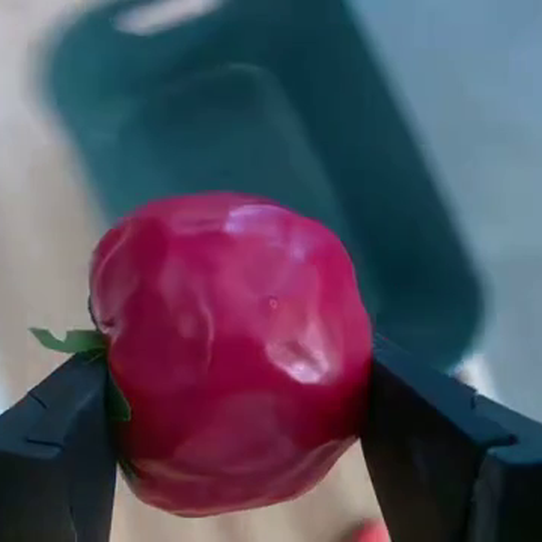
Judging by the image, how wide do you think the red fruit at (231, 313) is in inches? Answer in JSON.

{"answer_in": 1.9}

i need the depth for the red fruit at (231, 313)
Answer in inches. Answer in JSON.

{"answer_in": 3.1}

